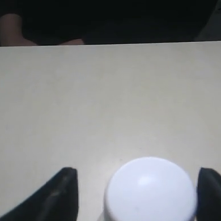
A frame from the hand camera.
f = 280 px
The white cap near (149, 201) lies roughly 0.01 metres from the fingertips.
